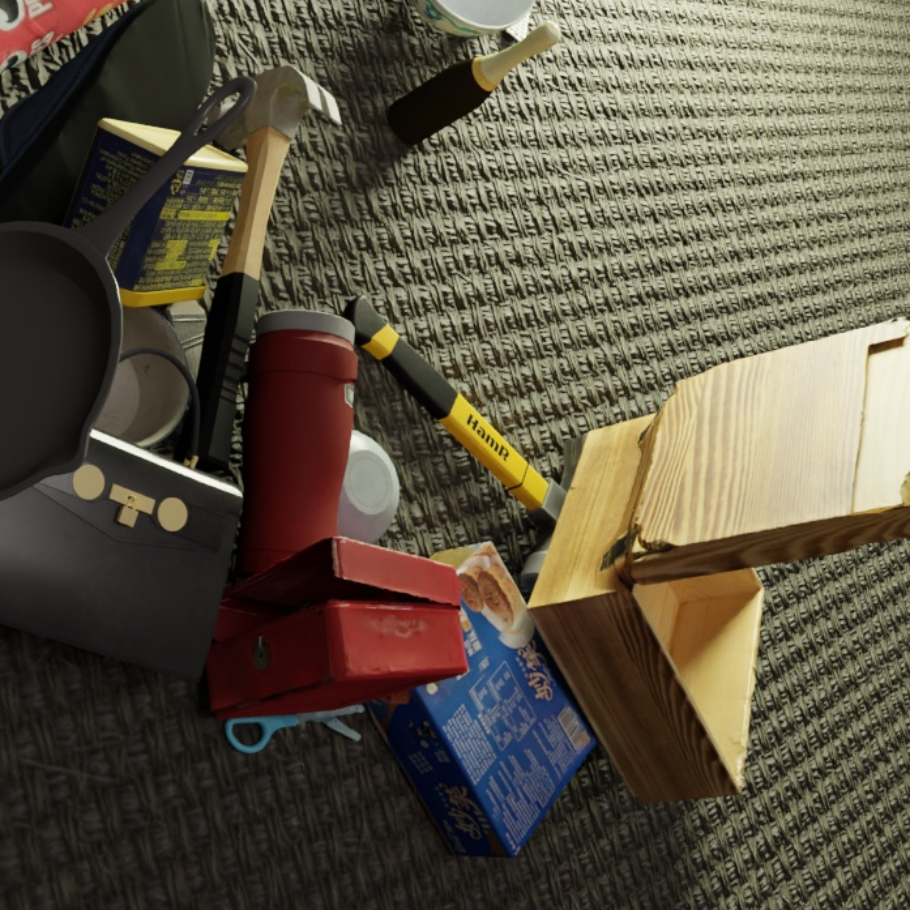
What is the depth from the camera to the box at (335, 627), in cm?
84.0
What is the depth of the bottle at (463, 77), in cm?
107.4
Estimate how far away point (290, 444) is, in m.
0.865
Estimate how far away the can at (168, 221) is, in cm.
83.3
